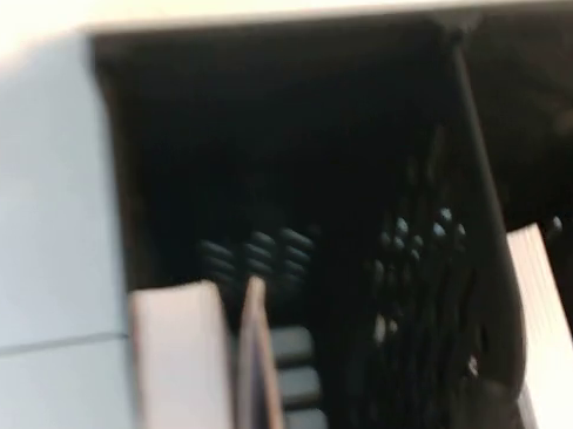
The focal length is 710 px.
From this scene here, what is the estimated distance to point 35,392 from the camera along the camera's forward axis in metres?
0.410

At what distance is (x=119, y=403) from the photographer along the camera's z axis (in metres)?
0.412

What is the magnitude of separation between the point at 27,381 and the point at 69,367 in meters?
0.024

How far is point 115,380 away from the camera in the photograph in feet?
1.368

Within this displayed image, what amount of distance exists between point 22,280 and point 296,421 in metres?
0.183

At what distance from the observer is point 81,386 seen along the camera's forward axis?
41.4 cm

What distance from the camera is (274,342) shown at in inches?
16.80

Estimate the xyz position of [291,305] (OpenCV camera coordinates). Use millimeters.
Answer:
(3, 52, 402)

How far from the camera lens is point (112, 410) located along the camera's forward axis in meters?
0.410

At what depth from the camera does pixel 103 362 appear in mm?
421

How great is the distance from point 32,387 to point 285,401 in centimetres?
14.5

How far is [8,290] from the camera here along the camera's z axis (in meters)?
0.431

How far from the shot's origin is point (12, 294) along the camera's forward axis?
43.0cm

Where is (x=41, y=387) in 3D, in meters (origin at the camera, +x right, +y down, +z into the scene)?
(-0.140, 0.099, 0.411)

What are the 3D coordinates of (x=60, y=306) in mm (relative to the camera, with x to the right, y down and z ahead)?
(-134, 55, 431)
